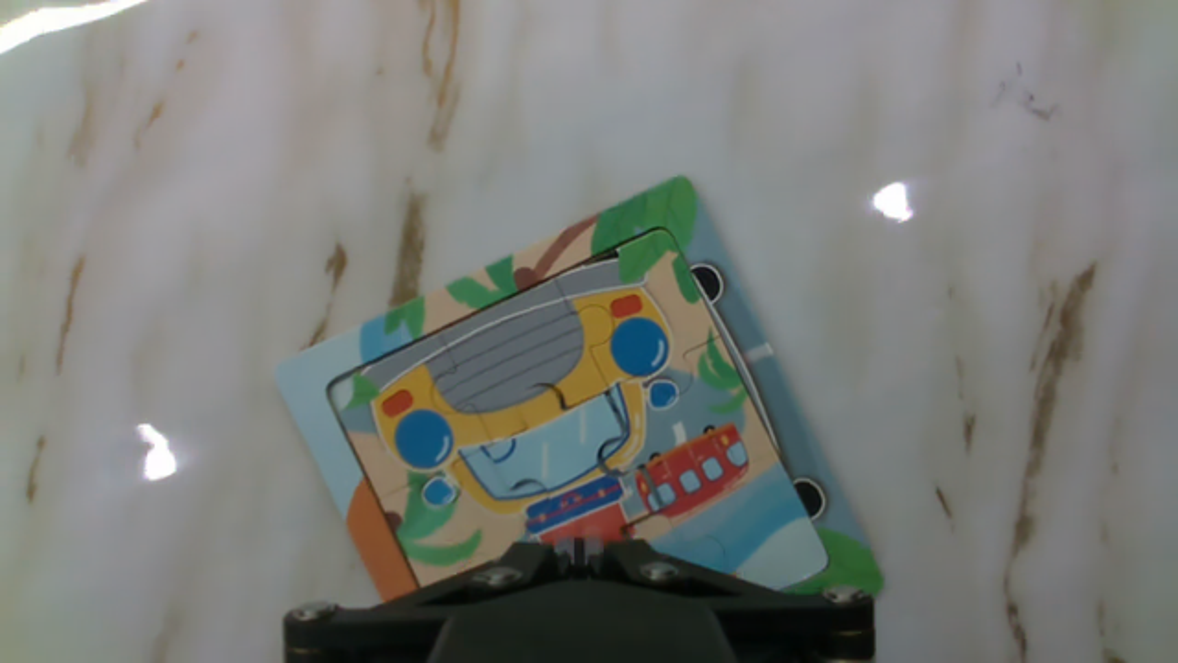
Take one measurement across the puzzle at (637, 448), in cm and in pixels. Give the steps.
Physical span ≈ 14.4 cm
Edges: (371, 573), (783, 381)
Apparent span = sqrt((783 - 371)^2 + (573 - 381)^2) = 455 px
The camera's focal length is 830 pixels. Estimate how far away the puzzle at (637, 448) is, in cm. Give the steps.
Depth = focal length * physical span / apparent span = 830 * 14.4 / 455 = 26.3 cm
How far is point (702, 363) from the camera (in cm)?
26.3
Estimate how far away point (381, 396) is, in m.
0.263
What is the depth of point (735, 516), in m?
0.263
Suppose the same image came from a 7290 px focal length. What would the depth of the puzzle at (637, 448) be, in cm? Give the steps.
Depth = focal length * physical span / apparent span = 7290 * 14.4 / 455 = 230.7 cm
